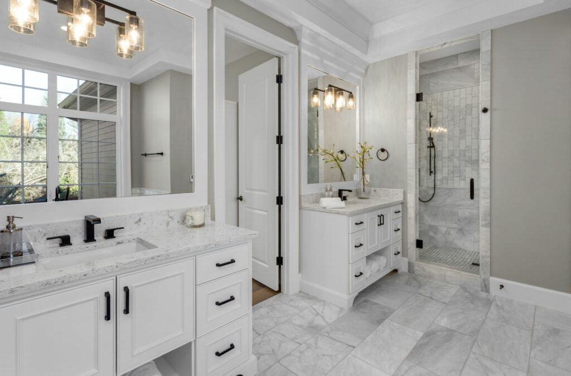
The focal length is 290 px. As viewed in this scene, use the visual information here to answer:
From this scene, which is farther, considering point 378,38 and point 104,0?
point 378,38

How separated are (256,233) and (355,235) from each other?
1229mm

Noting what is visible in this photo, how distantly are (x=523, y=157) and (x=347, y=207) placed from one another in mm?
1687

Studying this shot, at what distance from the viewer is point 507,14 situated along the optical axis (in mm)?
2617

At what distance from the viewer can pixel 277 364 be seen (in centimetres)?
191

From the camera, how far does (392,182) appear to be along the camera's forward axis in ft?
11.8

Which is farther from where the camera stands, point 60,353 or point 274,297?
point 274,297

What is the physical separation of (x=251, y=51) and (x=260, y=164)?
4.70ft

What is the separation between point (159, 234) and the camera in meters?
1.76

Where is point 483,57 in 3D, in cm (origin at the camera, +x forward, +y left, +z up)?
(291, -196, 130)

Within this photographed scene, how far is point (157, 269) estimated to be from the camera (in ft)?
4.52

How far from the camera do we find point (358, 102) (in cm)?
376

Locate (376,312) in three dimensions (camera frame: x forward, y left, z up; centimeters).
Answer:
(259, -80, -110)

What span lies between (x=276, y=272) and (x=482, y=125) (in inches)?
99.8

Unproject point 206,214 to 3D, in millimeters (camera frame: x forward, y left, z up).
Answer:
(2135, 576, -194)

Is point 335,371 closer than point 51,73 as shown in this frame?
No

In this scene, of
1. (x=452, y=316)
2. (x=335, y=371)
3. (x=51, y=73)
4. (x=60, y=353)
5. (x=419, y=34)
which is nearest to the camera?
(x=60, y=353)

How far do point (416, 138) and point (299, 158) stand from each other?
58.4 inches

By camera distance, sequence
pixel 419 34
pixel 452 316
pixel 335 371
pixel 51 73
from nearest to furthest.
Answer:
pixel 51 73 < pixel 335 371 < pixel 452 316 < pixel 419 34

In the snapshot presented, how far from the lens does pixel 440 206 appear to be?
14.4ft

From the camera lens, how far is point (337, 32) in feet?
10.0

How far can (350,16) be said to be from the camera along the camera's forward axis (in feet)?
10.3

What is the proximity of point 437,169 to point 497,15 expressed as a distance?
7.22 ft
